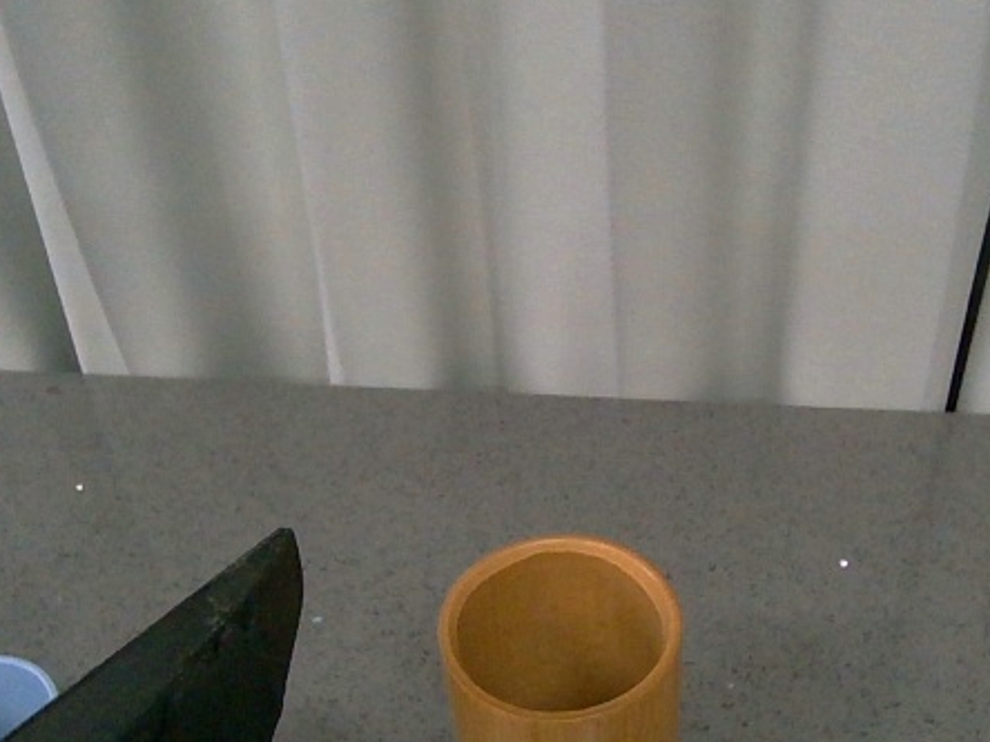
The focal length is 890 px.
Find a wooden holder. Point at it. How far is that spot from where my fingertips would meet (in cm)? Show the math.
Where the fingertips would meet: at (646, 556), depth ~ 10.0 cm
Wooden holder: at (558, 629), depth ~ 32.9 cm
Ahead = object depth - fingertip depth = 32.9 - 10.0 = 22.9 cm
Right of the fingertips ~ -1.5 cm
Down from the fingertips ~ 7.9 cm
Total distance = sqrt(ahead**2 + right**2 + down**2) = sqrt(22.9**2 + (-1.5)**2 + 7.9**2) = 24.3 cm
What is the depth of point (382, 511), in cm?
53.3
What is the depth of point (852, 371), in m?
0.615
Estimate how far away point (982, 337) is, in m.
0.602
